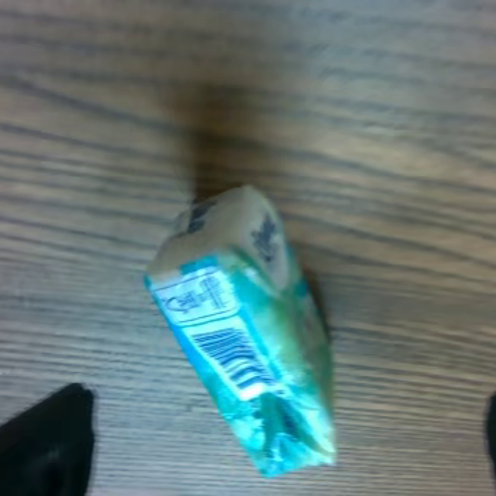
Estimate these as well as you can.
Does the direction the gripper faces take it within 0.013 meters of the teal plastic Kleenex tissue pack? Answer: no
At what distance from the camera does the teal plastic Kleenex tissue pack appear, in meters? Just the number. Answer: 0.102
